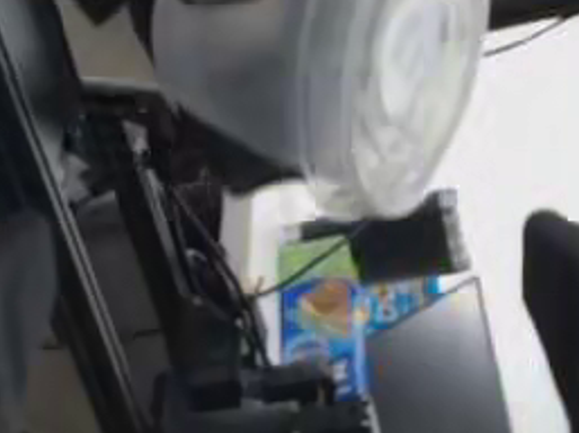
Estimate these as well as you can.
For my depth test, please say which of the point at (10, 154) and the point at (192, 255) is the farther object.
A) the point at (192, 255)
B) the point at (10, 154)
A
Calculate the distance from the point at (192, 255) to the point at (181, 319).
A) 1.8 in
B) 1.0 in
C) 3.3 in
A
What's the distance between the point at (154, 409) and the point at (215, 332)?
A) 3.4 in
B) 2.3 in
A
